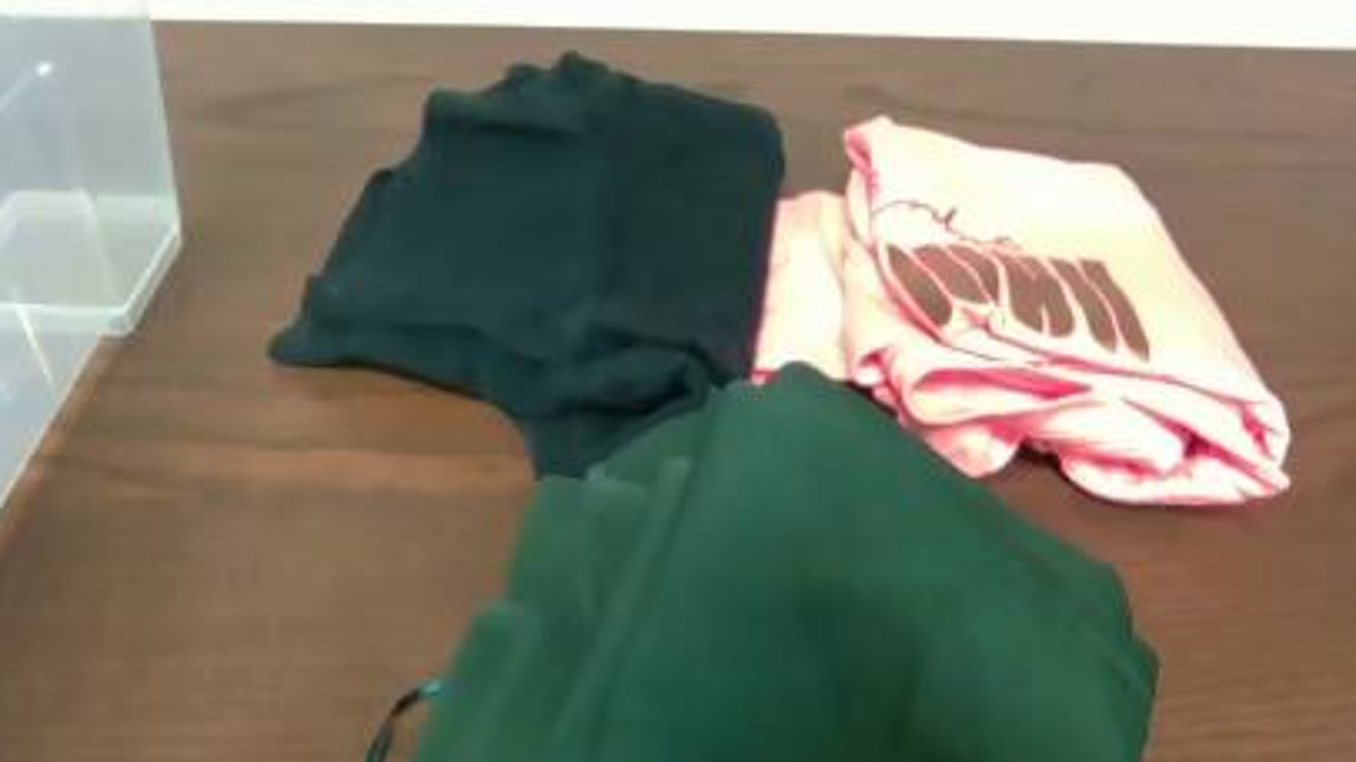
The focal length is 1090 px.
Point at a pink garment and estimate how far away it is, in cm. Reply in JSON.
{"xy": [983, 289], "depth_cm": 32.3}
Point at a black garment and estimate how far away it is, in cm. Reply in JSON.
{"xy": [539, 275], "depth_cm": 36.4}
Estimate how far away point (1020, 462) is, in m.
0.334
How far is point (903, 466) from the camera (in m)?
0.222
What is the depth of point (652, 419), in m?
0.330
